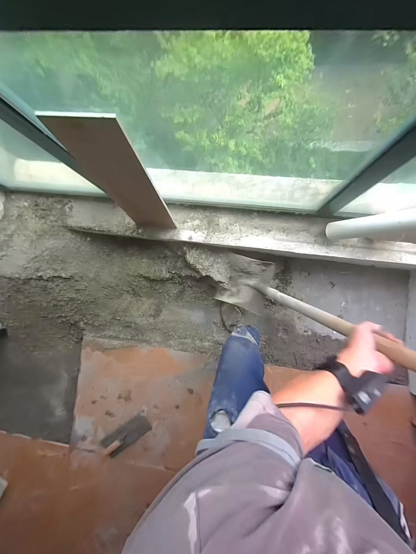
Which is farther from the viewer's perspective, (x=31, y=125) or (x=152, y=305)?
(x=152, y=305)

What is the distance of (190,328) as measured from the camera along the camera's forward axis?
1246mm

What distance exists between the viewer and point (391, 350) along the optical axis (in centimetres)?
44.7

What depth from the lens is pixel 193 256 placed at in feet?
3.61

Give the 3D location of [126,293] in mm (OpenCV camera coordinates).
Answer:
(-434, 90, 1241)

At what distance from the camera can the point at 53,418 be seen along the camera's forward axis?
4.298 feet

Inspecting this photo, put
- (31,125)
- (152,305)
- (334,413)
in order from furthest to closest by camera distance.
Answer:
(152,305), (31,125), (334,413)

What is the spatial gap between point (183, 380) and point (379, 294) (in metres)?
1.07

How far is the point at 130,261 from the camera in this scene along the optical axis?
3.946 feet

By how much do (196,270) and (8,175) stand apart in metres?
1.04

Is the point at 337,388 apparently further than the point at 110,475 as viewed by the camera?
No

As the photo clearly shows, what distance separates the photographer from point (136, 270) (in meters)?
1.20

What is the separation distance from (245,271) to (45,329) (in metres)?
1.05

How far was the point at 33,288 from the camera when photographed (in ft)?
3.47

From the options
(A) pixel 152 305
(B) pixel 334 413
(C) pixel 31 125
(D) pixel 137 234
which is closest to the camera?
(B) pixel 334 413

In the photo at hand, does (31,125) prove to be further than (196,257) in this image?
No

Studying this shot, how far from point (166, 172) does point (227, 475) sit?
3.760 ft

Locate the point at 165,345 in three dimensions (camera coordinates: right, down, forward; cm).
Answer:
(-21.5, 34.8, 119.7)

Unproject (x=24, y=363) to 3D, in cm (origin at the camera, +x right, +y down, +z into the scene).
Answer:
(-99.2, 46.6, 126.7)

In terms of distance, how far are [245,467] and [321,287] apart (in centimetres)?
112.8

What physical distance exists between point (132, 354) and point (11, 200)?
961 millimetres

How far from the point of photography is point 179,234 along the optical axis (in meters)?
1.08

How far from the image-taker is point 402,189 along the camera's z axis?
107.2 cm
